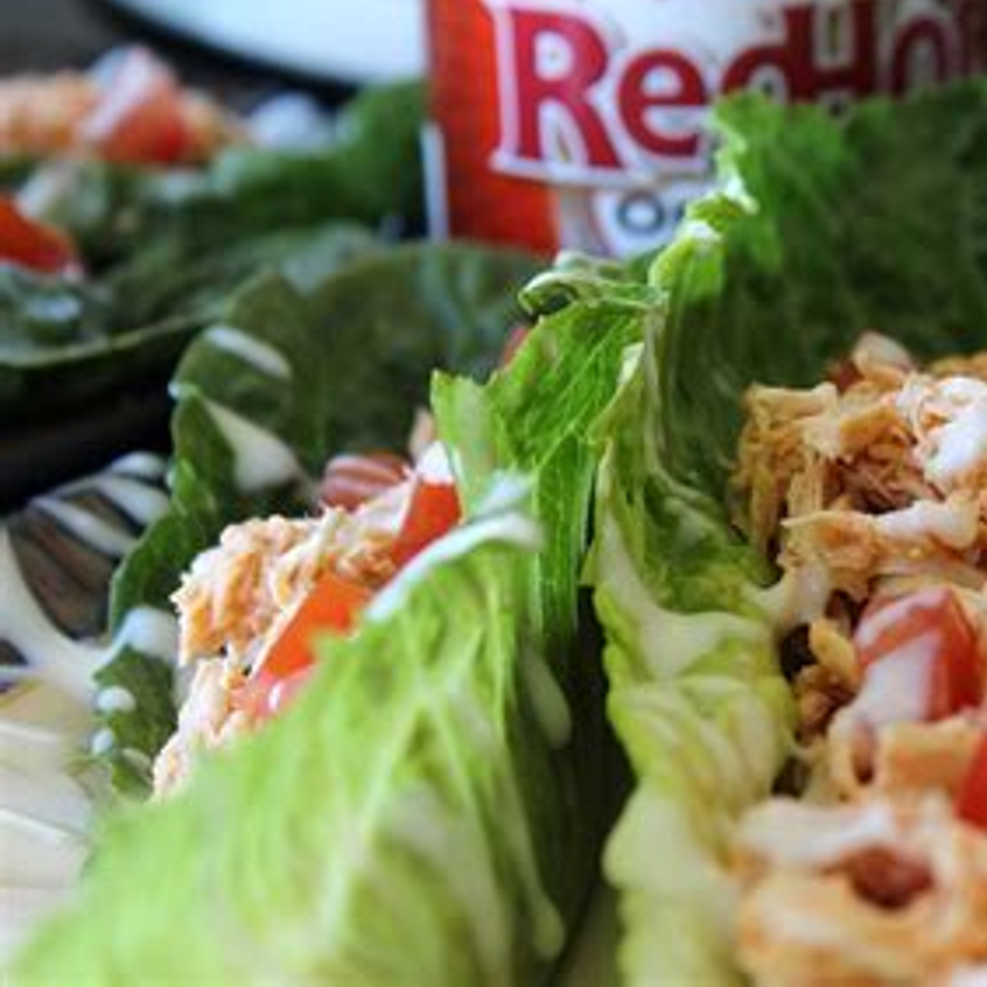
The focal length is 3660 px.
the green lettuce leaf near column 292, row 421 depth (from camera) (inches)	16.9
